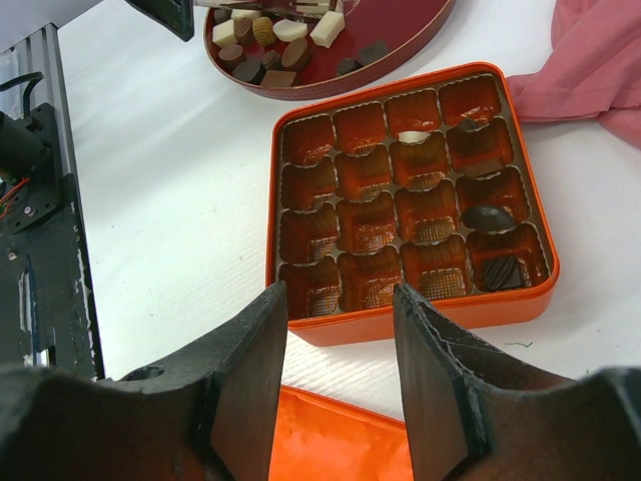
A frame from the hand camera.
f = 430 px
So how far away from us is the spot at pixel 284,111 in this picture, in centimetres?
Roughly 44.8 centimetres.
Distance from the spot at pixel 118,82 to the spot at pixel 609,125, in centimetres?
Roughly 56.1 centimetres.
The spot at pixel 253,216 or the spot at pixel 609,125, which one's closer?
The spot at pixel 609,125.
Estimate the camera's range to the spot at pixel 354,208. [centimetres]
Roughly 32.6 centimetres.
I want the one farther from the camera, the spot at pixel 118,82 or the spot at pixel 229,236.
The spot at pixel 118,82.
How much distance separates the camera from the spot at pixel 334,363, in centimetres?
Roughly 31.6 centimetres.
